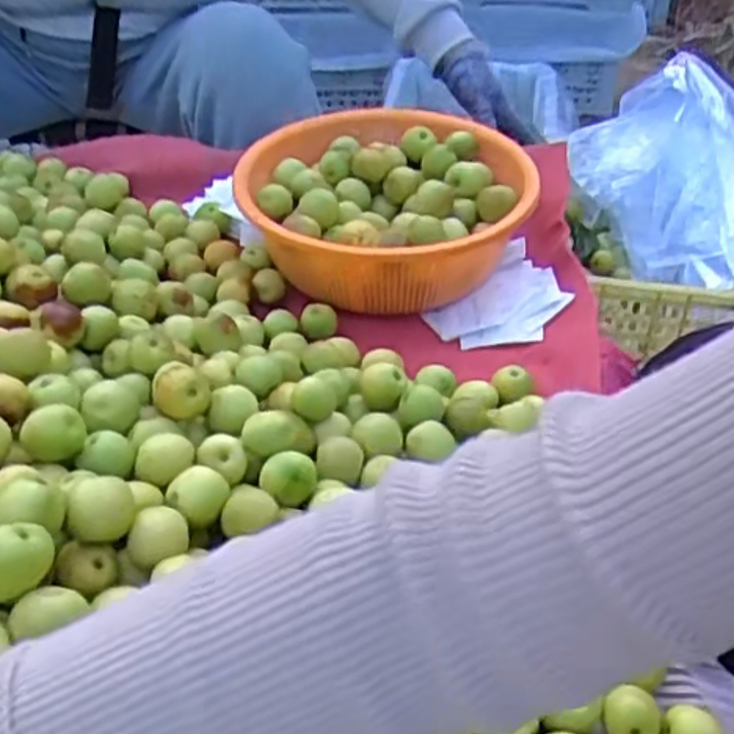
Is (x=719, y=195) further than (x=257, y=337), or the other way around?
(x=719, y=195)

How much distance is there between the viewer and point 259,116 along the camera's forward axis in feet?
4.018

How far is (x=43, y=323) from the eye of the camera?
65.2cm

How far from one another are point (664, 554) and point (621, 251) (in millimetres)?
1043

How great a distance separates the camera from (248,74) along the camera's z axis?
113.1 cm

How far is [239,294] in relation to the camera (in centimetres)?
79.5

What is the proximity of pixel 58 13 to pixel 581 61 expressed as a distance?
1191 millimetres

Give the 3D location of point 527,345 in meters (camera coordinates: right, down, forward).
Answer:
(0.135, -0.018, 0.755)

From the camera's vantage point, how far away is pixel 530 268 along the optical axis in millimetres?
843

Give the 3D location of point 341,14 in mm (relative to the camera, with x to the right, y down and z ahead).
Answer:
(-51, -694, 1765)

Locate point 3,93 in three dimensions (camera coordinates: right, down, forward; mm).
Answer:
(-575, -434, 1435)

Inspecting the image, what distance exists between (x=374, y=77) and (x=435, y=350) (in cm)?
147.9

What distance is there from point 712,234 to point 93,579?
37.72 inches

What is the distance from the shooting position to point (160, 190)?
1.088 metres

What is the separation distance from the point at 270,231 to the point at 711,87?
2.348 feet

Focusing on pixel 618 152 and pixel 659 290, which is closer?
pixel 659 290

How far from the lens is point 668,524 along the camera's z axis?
257 mm

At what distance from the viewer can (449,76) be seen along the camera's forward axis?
45.93 inches

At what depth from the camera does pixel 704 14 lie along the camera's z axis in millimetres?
2418

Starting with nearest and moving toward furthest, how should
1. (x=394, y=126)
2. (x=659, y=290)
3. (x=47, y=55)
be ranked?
(x=394, y=126), (x=659, y=290), (x=47, y=55)

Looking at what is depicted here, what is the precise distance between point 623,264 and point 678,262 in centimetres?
8.8

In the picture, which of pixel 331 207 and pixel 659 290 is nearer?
pixel 331 207

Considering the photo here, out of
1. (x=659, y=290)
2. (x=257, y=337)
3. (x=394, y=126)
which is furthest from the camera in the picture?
(x=659, y=290)
